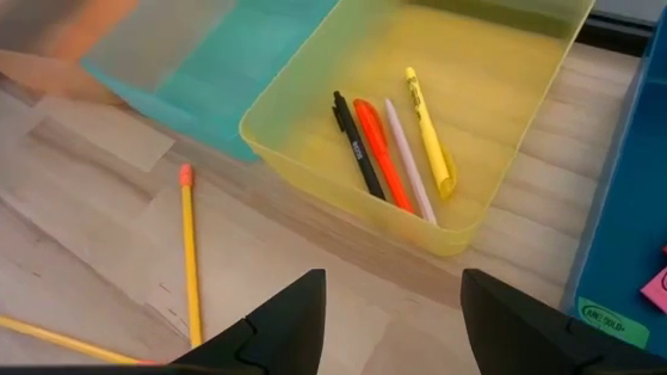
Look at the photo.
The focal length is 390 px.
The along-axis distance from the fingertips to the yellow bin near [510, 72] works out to 10.9 inches.
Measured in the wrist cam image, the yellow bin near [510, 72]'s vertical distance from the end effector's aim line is 2.2 inches up.
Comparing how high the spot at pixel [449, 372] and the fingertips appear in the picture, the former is lower.
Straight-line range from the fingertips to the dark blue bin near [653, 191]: 10.3 inches.
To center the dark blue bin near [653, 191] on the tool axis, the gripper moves 7.8 inches right and 1.0 inches down.
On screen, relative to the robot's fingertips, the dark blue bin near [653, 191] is higher.
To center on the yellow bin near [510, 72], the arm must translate right.
